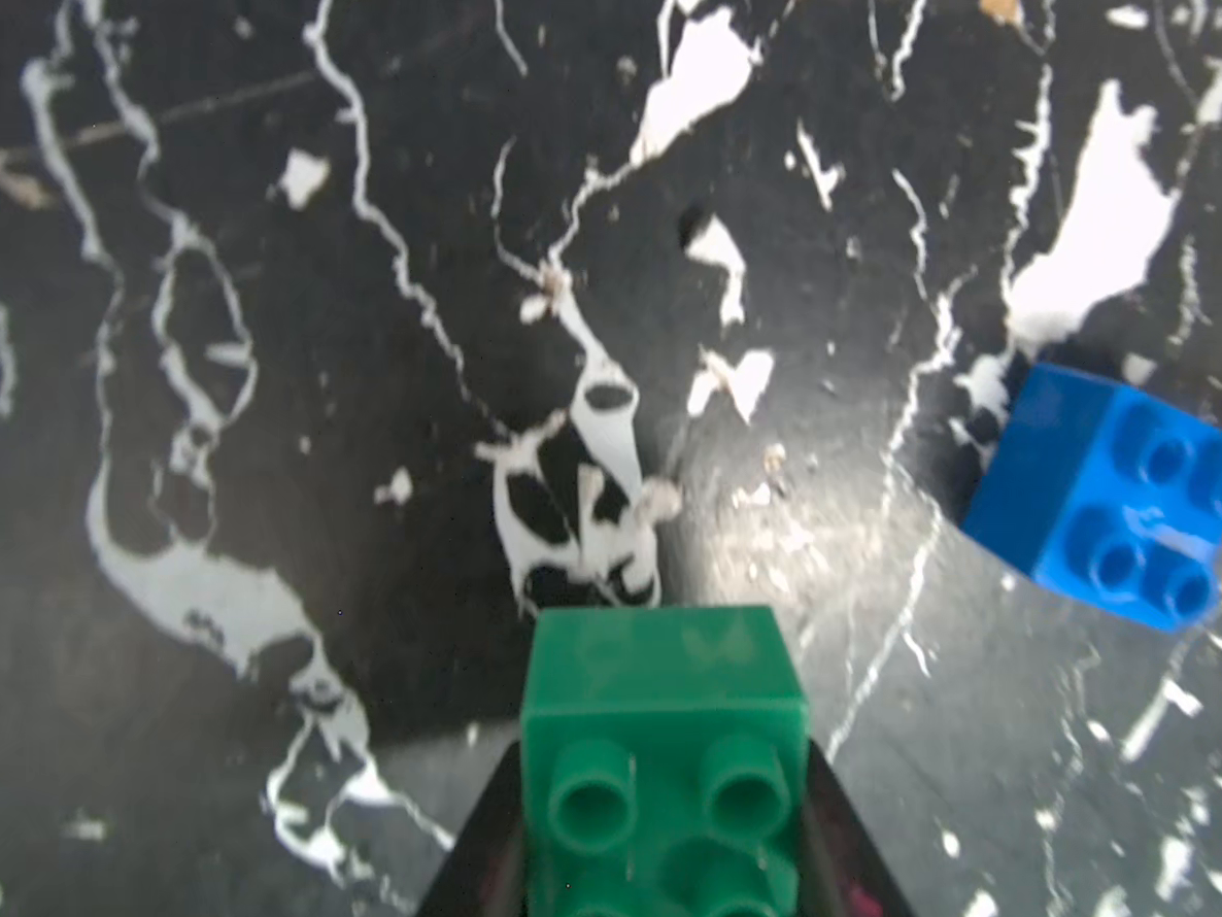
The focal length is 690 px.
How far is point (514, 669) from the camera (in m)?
0.111
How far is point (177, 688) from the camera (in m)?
0.101
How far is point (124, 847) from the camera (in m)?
0.104
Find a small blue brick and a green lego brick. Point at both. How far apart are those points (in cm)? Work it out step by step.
Small blue brick: pixel (1114, 494), depth ~ 10.4 cm
Green lego brick: pixel (660, 708), depth ~ 7.6 cm
Gap in the image plane ~ 7.1 cm
Depth gap = 10.4 - 7.6 = 2.8 cm
Total distance = sqrt(gap in the image plane**2 + depth gap**2) = sqrt(7.1**2 + 2.8**2) = 7.6 cm
